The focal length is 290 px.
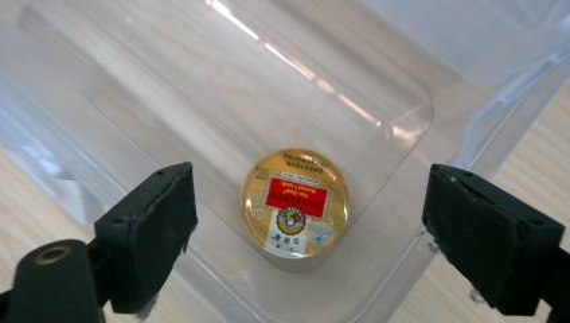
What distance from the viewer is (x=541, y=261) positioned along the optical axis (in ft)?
0.196

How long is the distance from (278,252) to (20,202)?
7.47 inches

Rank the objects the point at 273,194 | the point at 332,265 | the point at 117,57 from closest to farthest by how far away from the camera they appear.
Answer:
the point at 273,194
the point at 332,265
the point at 117,57

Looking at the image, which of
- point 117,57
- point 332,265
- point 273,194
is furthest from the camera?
point 117,57

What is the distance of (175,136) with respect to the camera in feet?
0.711

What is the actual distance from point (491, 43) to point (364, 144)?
5.27 inches

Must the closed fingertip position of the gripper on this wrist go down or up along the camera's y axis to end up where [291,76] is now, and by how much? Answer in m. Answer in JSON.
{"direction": "up", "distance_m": 0.072}

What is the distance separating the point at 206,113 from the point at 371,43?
140mm

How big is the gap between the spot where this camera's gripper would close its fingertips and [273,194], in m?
0.072

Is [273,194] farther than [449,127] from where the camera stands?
No

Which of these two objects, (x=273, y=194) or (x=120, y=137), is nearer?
(x=273, y=194)

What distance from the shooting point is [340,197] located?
0.181m

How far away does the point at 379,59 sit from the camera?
0.749 ft

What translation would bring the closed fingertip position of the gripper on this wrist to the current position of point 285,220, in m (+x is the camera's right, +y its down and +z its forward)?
(-0.008, 0.029, 0.066)

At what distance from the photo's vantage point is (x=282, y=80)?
224 mm

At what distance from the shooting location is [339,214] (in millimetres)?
180

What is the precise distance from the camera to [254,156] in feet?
0.705

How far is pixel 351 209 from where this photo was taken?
210 mm

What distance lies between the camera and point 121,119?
21.8 centimetres

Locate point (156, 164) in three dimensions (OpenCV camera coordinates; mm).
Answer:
(-93, 3, 213)

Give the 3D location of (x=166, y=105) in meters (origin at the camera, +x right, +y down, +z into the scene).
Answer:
(-0.089, -0.042, 0.220)

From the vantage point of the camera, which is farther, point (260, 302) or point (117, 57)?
point (117, 57)

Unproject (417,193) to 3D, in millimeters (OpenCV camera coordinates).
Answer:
(97, 23, 213)

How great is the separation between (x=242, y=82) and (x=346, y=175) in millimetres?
105

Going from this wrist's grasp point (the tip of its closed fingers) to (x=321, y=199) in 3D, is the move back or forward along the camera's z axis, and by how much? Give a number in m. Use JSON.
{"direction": "forward", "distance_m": 0.069}

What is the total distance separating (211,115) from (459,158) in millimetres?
188

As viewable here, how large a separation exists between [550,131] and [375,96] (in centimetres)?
13.5
